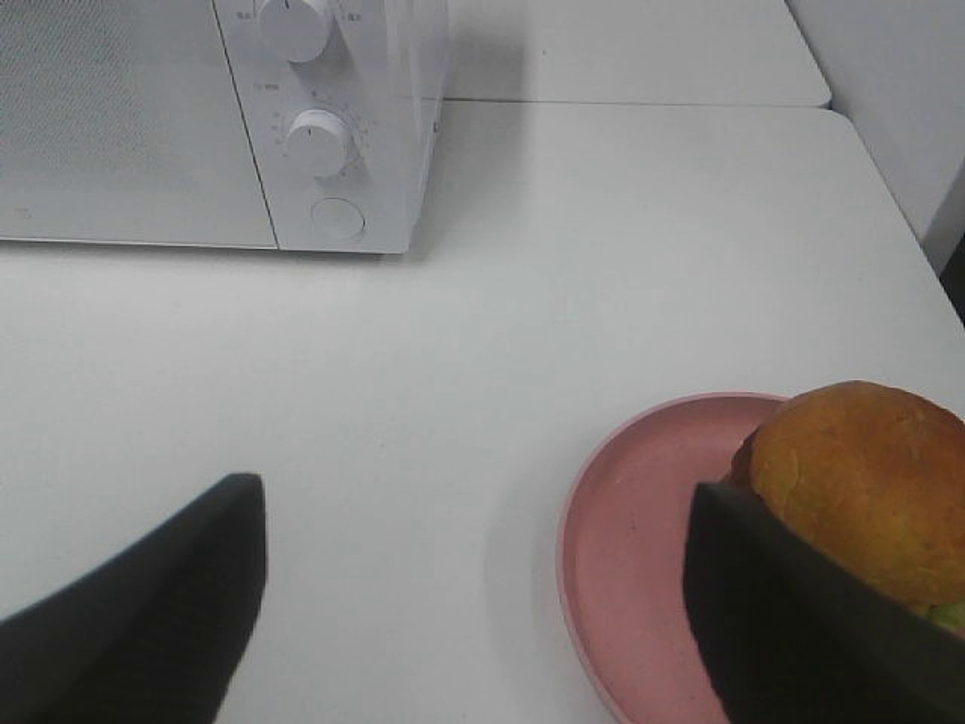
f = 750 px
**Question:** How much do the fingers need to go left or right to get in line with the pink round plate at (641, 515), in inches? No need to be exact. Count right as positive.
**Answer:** +3

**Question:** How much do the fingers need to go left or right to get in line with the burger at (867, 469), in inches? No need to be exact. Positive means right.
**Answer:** +6

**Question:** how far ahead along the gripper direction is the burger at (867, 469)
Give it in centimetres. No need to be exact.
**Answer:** 14

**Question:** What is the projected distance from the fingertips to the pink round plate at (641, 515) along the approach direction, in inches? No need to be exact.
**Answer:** 9

